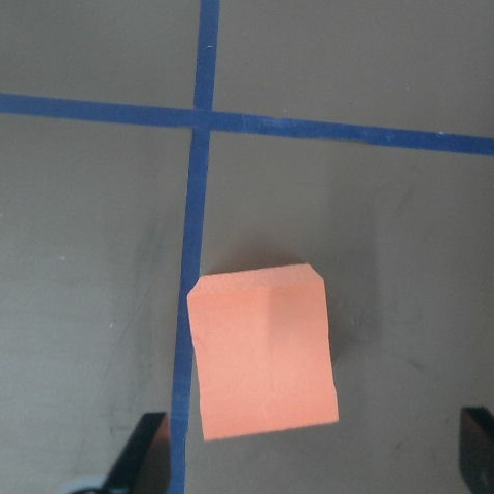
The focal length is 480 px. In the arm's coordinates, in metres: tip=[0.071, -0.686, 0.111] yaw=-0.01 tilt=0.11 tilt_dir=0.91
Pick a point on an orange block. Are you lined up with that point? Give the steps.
Orange block: pixel (258, 321)
Where the gripper would land: (296, 377)
Offset right in the image ≈ -0.015 m
Offset up in the image ≈ 0.025 m
Image right, in the arm's axes = (cos(yaw), sin(yaw)) = (cos(-0.01), sin(-0.01)) = (1.000, -0.010)
Image up, in the arm's axes = (-sin(yaw), cos(yaw)) = (0.010, 1.000)
Move = offset right × image right + offset up × image up = -0.015 × (1.000, -0.010) + 0.025 × (0.010, 1.000) = (-0.015, 0.025) m
Target = tip + move = (0.071, -0.686) + (-0.015, 0.025) = (0.056, -0.661) m
Distance to move = √((-0.015)² + 0.025²) = 0.029 m
Lined up (within 0.02 m)? 0.029 ≥ 0.02, so no
